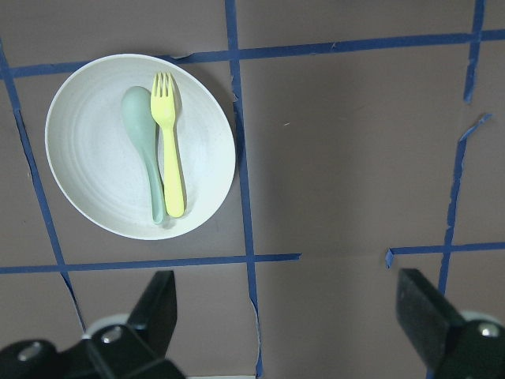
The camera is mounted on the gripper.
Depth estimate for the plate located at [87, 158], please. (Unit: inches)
about 16.0 in
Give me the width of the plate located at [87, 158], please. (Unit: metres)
about 0.198 m
